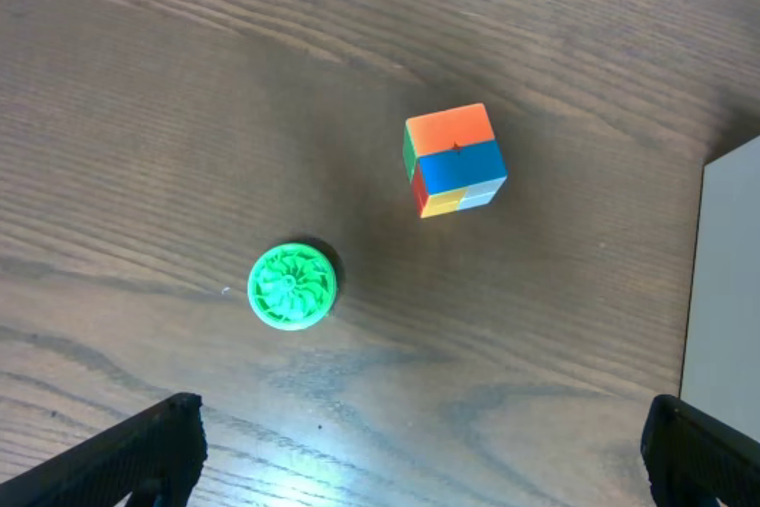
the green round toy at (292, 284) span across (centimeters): 5.1
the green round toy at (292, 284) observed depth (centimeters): 27.2
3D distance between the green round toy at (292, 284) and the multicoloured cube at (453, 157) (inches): 4.7
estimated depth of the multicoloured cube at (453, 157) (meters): 0.270
